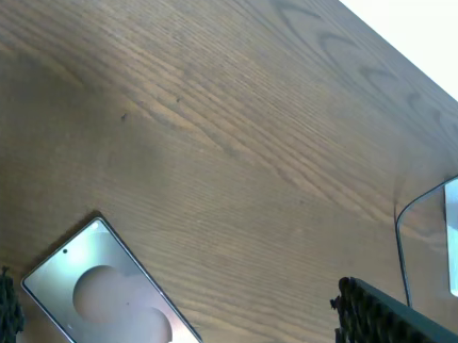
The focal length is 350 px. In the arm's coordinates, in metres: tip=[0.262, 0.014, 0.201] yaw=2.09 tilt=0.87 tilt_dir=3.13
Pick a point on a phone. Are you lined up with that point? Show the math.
Phone: pixel (95, 291)
Where the gripper would land if it went straight down: (46, 275)
Error right in the picture ~ 0.041 m
Error up in the picture ~ -0.013 m
Picture right, in the arm's axes = (cos(yaw), sin(yaw)) = (cos(2.09), sin(2.09)) = (-0.496, 0.868)
Picture up, in the arm's axes = (-sin(yaw), cos(yaw)) = (-0.868, -0.496)
Move = error right * picture right + error up * picture up = 0.041 * (-0.496, 0.868) + (-0.013) * (-0.868, -0.496) = (-0.009, 0.042) m
Goal = tip + move = (0.262, 0.014) + (-0.009, 0.042) = (0.253, 0.056) m
Distance to move = sqrt((-0.009)**2 + 0.042**2) = 0.043 m
Lined up (within 0.02 m)? 0.043 >= 0.02, so no
